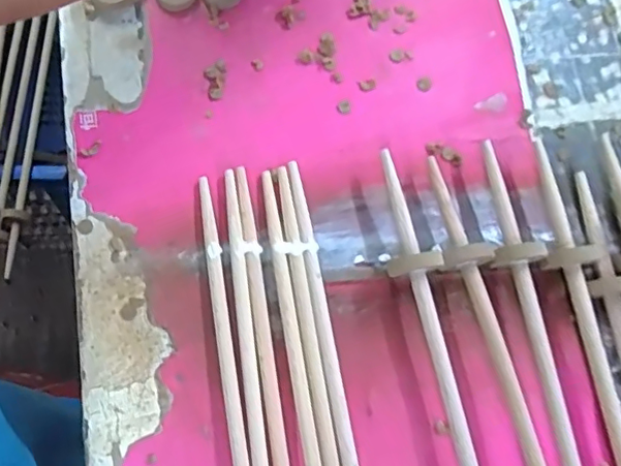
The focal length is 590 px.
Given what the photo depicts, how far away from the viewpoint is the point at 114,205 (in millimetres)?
405

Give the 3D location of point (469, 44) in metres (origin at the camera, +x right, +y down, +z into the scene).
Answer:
(0.116, -0.146, 0.500)

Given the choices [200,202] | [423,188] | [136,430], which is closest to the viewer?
[136,430]

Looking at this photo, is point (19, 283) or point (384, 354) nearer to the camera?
point (384, 354)

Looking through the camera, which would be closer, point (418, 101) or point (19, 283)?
point (418, 101)

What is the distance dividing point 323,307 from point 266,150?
0.12 meters

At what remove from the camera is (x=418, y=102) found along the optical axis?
481 millimetres

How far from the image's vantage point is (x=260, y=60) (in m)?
0.46

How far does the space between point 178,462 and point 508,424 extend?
0.22 metres

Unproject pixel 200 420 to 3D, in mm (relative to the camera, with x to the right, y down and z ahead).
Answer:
(-73, 123, 381)

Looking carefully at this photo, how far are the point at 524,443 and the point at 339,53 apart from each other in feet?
1.00

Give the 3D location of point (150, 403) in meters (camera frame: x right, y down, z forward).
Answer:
(-0.107, 0.114, 0.378)

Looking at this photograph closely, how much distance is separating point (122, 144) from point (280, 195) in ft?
0.40

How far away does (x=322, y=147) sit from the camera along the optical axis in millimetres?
453

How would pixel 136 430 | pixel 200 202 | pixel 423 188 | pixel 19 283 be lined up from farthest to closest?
pixel 19 283 > pixel 423 188 > pixel 200 202 > pixel 136 430

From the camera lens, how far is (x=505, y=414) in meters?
0.44

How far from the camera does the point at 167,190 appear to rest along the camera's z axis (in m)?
0.42

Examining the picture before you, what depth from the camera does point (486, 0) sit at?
0.52m

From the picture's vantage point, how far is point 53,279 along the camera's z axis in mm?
984

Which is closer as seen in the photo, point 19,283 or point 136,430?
point 136,430

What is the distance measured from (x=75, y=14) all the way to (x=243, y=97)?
0.486 ft

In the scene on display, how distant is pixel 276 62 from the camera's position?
463 mm

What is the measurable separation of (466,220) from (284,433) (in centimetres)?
20.0
